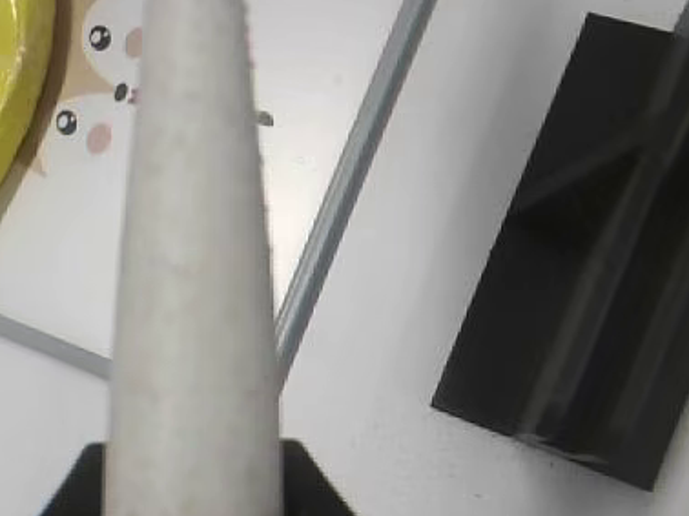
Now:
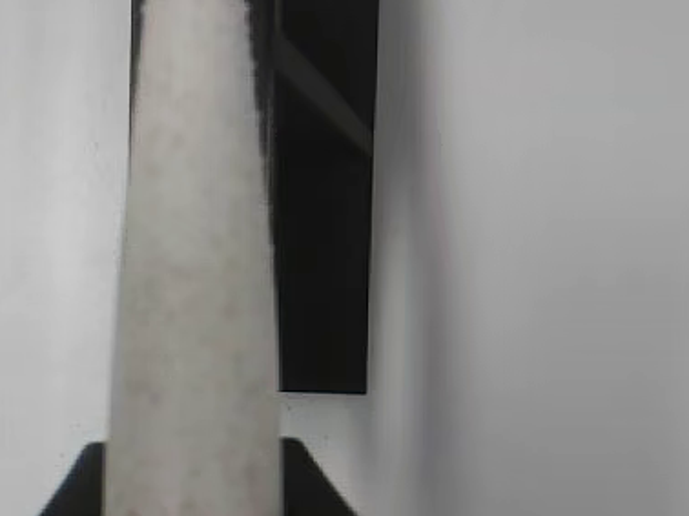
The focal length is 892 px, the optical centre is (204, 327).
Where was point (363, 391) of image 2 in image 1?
[653, 487]
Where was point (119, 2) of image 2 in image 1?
[542, 92]
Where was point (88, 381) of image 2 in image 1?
[400, 391]
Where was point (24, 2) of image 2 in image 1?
[460, 70]
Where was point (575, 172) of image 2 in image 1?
out of view
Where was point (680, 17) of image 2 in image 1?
out of view
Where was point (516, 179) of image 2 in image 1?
out of view
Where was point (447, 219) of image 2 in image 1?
out of view
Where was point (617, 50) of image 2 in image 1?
out of view
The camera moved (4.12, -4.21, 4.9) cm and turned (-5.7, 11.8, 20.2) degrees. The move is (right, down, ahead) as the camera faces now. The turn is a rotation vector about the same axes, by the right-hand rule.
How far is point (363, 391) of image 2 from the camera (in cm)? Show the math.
Same point in image 1: (653, 487)
Lens distortion: small
Corrected for the turn = (653, 487) rotated by (5.7, -11.8, -20.2) degrees = (453, 269)
Parallax in y = 269 - 391 = -122 px
Pixels from centre = 269 - 327 = -58 px
Depth = (focal length * move down - pixels from centre * move ahead) / parallax = (892 * (-4.21) - (-58) * 4.9) / (-122) = (-3755.32 - (-284.2)) / (-122) = -3471.12 / (-122) = 28.5 cm
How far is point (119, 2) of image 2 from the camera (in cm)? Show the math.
Same point in image 1: (542, 92)
Lens distortion: small
Corrected for the turn = (542, 92) rotated by (5.7, -11.8, -20.2) degrees = (242, -62)
Parallax in x = 242 - 119 = 123 px
Pixels from centre = 242 - 204 = 38 px
Depth = (focal length * move right - pixels from centre * move ahead) / parallax = (892 * 4.12 - 38 * 4.9) / 123 = (3675.04 - 186.2) / 123 = 3488.84 / 123 = 28.4 cm
